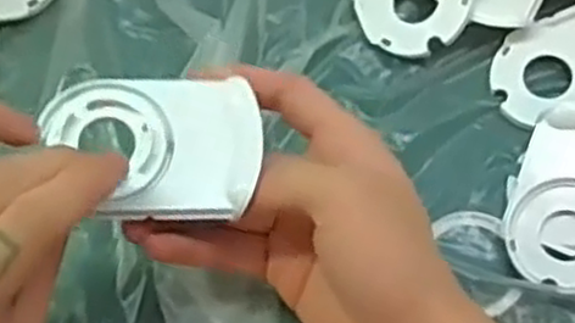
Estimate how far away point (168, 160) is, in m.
0.321
